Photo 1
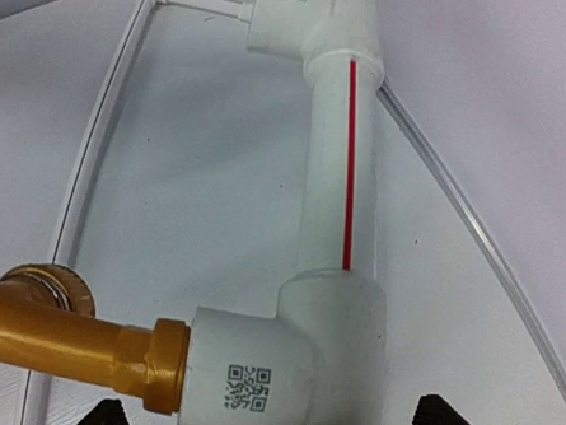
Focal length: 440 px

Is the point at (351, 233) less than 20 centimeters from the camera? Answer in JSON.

{"answer": true}

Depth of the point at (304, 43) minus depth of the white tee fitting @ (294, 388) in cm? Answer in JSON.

{"answer_cm": 6.4}

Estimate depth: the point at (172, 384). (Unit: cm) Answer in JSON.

{"answer_cm": 10.1}

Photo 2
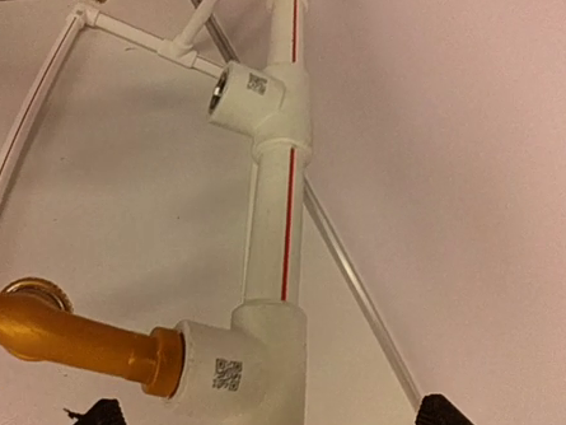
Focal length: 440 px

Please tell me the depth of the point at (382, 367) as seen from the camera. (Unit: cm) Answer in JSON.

{"answer_cm": 72.3}

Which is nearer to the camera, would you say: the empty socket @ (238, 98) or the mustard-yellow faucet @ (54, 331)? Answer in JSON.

{"answer": "mustard-yellow faucet"}

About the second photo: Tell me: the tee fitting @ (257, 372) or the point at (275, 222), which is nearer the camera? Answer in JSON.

{"answer": "tee fitting @ (257, 372)"}

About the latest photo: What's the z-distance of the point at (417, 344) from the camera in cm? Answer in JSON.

{"answer_cm": 73.9}

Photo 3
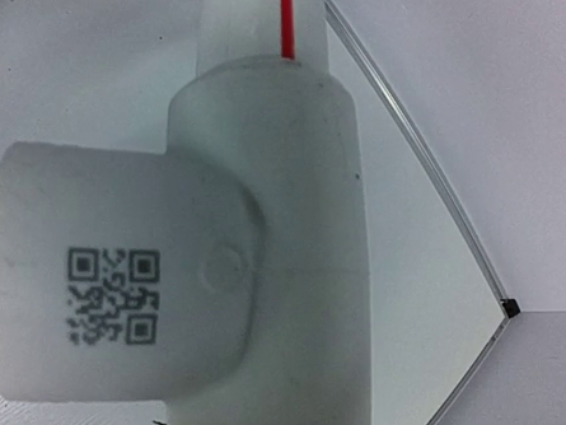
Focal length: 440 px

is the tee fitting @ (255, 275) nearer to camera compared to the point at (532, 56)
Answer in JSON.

{"answer": true}

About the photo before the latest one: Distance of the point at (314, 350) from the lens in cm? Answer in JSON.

{"answer_cm": 66.5}

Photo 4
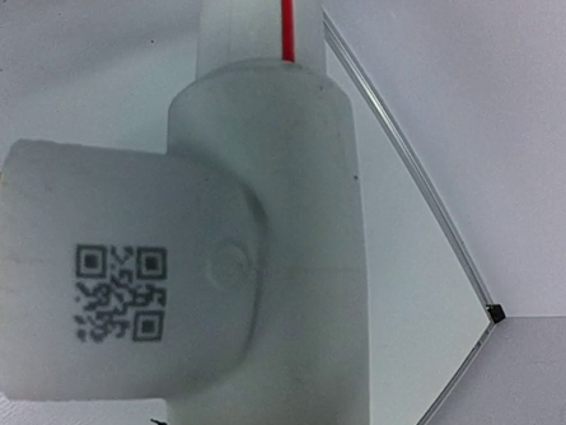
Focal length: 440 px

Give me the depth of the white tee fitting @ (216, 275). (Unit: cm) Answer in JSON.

{"answer_cm": 5.1}

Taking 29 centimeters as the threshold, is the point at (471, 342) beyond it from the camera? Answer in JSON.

{"answer": true}

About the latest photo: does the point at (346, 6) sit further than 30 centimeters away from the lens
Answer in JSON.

{"answer": true}

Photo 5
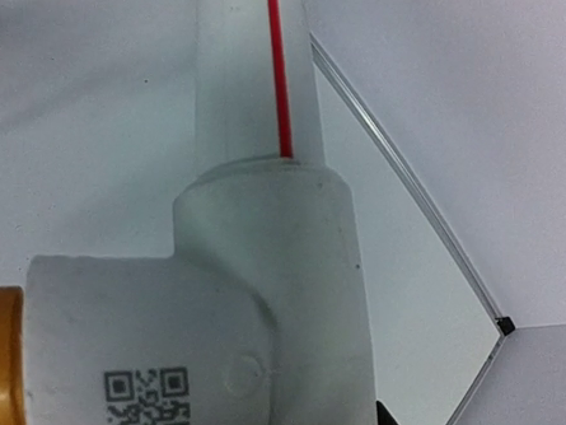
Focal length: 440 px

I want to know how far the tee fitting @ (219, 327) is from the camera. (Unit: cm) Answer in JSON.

{"answer_cm": 5.8}

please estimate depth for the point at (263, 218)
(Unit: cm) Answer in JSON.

{"answer_cm": 6.8}

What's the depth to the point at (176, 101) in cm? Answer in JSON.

{"answer_cm": 50.3}

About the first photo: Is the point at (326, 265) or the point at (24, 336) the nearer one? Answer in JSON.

{"answer": "point at (24, 336)"}

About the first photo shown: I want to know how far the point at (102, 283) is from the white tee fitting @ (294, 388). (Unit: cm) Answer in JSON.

{"answer_cm": 44.1}

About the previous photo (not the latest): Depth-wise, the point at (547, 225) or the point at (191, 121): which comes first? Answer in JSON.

{"answer": "point at (191, 121)"}

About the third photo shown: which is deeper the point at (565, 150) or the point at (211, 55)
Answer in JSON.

{"answer": "point at (565, 150)"}

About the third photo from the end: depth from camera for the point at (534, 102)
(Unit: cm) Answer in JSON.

{"answer_cm": 48.1}

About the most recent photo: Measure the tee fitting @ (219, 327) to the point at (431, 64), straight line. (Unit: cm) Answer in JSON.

{"answer_cm": 57.0}

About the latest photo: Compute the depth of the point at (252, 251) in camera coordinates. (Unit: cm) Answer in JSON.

{"answer_cm": 6.6}

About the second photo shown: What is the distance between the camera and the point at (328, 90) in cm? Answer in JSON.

{"answer_cm": 73.7}

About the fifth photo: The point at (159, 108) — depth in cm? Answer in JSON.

{"answer_cm": 49.1}

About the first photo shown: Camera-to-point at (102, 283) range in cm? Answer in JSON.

{"answer_cm": 48.5}

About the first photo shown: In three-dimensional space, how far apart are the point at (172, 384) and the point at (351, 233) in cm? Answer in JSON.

{"answer_cm": 6.7}

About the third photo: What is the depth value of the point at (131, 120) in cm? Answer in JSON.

{"answer_cm": 44.9}

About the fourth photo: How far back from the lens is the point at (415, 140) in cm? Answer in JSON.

{"answer_cm": 65.5}

